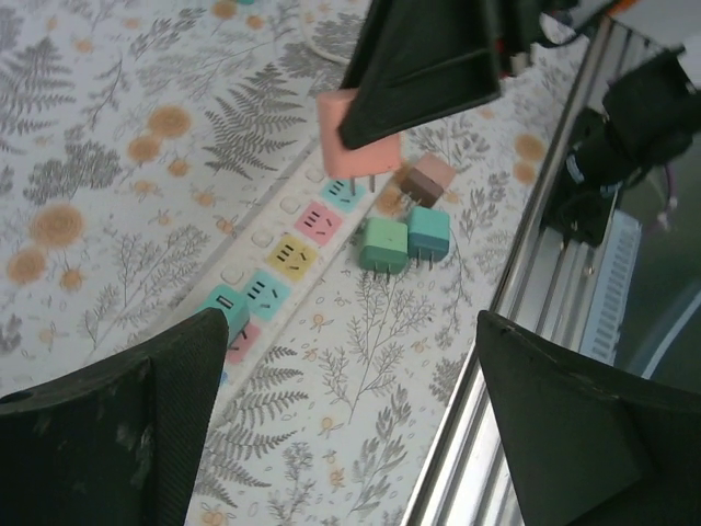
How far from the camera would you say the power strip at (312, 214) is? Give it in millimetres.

392mm

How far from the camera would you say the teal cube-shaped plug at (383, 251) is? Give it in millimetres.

398mm

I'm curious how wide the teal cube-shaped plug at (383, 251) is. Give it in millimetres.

42mm

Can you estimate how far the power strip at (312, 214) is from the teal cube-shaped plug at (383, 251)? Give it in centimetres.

7.4cm

